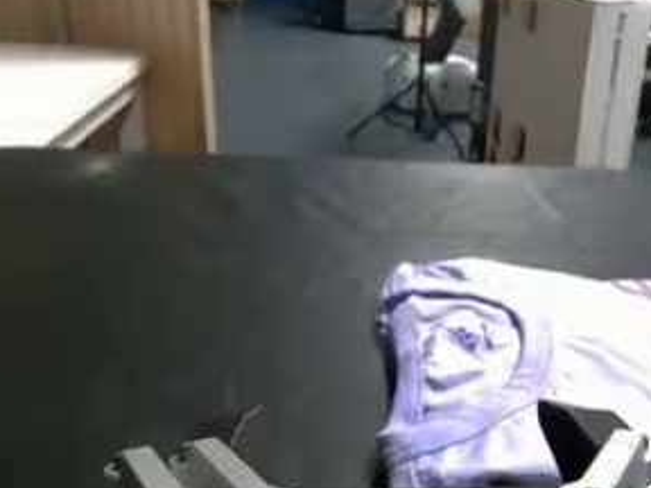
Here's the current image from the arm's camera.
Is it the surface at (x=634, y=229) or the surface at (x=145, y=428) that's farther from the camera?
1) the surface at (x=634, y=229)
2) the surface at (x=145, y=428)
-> 1)
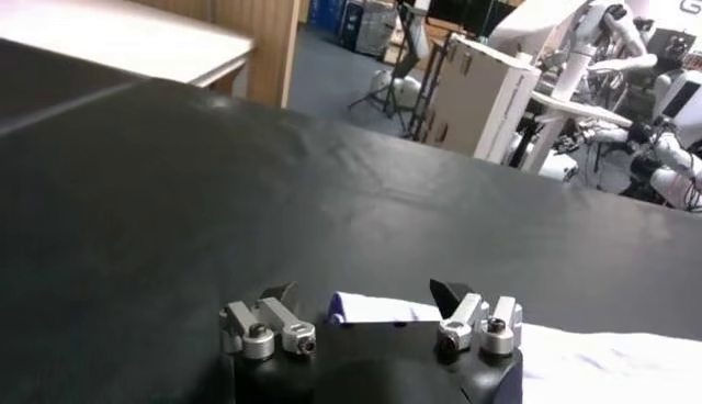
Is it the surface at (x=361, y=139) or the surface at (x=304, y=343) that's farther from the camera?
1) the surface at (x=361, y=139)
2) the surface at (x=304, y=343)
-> 1)
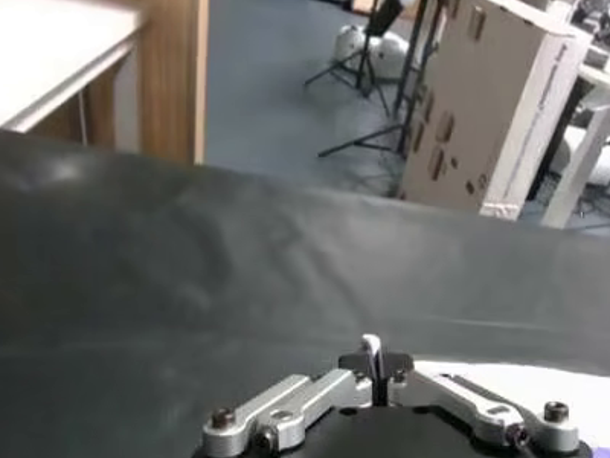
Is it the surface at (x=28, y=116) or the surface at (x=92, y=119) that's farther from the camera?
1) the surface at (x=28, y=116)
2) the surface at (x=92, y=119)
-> 2)
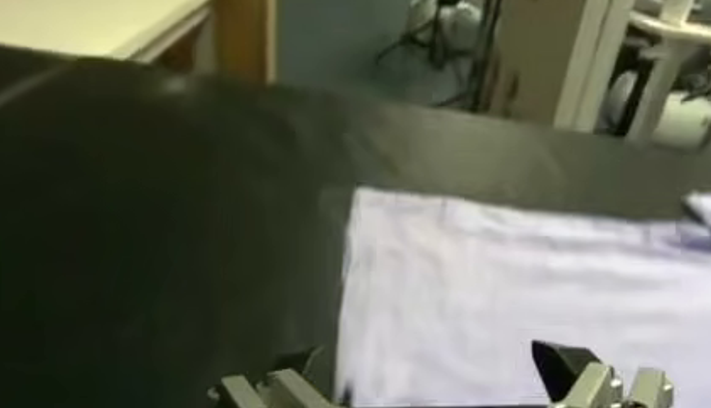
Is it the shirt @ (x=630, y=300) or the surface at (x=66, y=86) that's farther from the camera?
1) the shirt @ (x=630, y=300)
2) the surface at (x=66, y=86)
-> 2)
